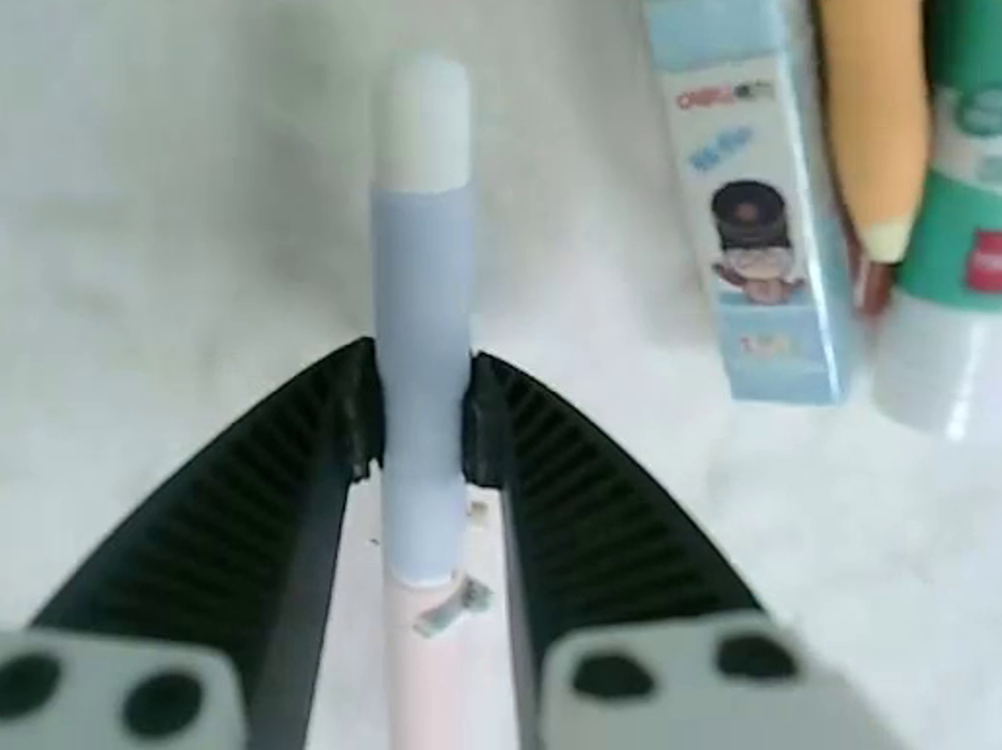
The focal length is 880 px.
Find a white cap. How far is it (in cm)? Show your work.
Position in the image: (422, 106)
Endpoints: (422, 55), (422, 191)
Size in the image = 191 − 55 = 136 px
Physical size ≈ 1.9 cm
Distance = focal length × physical size / size in the image = 880 × 1.9 / 136 = 12.3 cm
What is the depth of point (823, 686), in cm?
7.6
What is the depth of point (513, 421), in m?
0.123
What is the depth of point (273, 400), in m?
0.123
